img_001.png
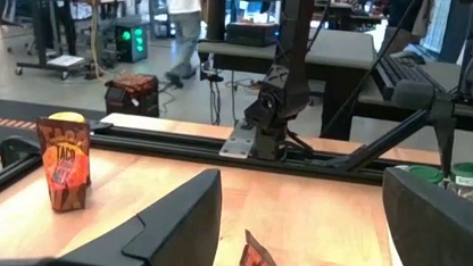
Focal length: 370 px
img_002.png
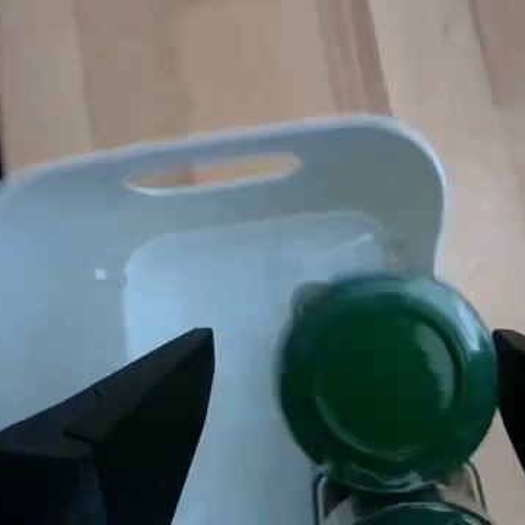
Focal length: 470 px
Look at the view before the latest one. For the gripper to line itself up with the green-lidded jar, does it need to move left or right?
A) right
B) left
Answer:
A) right
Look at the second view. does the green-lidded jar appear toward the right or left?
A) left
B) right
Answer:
B) right
